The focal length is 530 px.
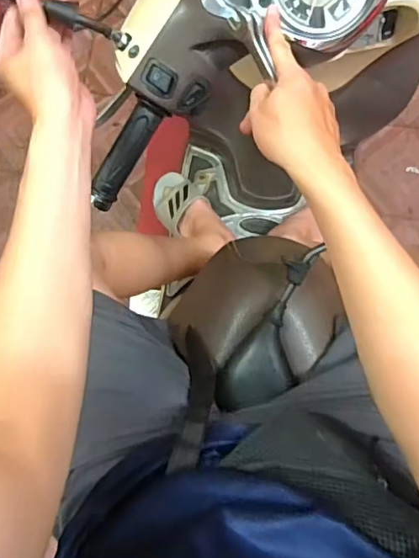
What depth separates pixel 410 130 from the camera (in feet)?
5.132

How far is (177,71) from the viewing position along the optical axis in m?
0.495

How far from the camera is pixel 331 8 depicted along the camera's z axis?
0.479 meters

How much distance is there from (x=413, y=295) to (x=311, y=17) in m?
0.291

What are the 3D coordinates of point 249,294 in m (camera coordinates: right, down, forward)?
(0.052, 0.013, 0.703)

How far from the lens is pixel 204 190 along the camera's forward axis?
1.187 m

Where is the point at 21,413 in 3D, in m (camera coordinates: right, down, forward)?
(-0.131, 0.088, 0.393)

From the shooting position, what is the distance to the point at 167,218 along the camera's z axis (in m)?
1.124

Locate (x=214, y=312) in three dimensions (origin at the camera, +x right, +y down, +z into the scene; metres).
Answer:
(0.008, 0.036, 0.714)

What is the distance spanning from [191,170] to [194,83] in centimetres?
68.6

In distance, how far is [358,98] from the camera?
2.973ft

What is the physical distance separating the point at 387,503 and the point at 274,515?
0.089m

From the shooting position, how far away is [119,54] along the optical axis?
50.1cm

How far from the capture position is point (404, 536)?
0.399 meters

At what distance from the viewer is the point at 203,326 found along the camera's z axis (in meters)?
0.708

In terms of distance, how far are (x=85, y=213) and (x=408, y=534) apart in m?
0.329
